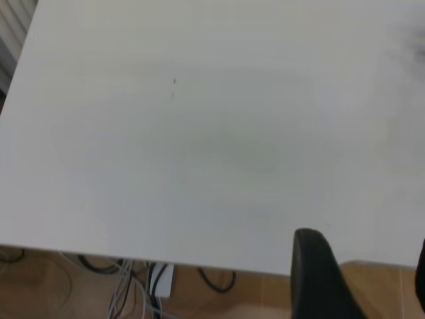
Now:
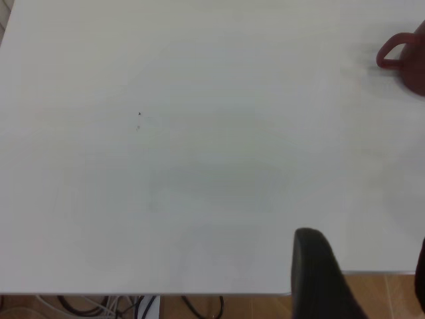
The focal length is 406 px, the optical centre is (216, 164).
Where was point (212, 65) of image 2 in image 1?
[252, 38]
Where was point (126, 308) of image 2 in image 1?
[141, 269]
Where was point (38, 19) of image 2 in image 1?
out of view
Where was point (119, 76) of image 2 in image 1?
[156, 42]
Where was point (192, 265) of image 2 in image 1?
[215, 240]
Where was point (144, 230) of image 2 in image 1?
[171, 200]
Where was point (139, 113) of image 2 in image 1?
[174, 83]
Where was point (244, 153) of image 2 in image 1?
[277, 132]
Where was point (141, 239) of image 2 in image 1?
[168, 209]
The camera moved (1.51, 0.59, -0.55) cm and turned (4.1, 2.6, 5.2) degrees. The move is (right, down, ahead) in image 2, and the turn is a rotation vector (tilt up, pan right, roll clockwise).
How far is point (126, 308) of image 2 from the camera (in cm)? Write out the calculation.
Match in image 1: (141, 269)
Lens distortion: small
With the camera's turn undone = (141, 269) rotated by (-4.1, -2.6, -5.2) degrees = (131, 309)
Disparity in x = 131 - 126 = 5 px, too small to triangulate
Depth ≈ 128.8 cm
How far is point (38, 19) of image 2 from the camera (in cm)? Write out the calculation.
Match in image 1: out of view, so can't triangulate
Depth ≈ 62.0 cm
